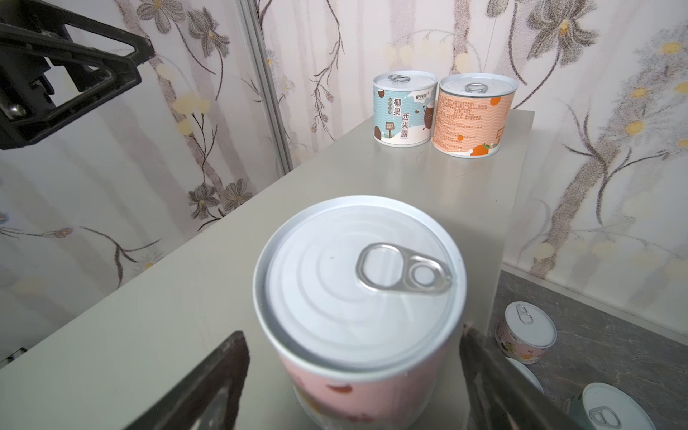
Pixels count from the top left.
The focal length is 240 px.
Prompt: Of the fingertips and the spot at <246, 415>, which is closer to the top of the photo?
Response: The fingertips

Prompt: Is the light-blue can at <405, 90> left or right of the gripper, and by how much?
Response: Right: 5.8 centimeters

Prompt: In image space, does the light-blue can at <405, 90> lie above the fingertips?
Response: Yes

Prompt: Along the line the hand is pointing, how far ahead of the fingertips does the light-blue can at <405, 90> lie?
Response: 21.8 centimeters

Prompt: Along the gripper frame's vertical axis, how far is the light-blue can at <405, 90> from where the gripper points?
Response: Up: 7.4 centimeters

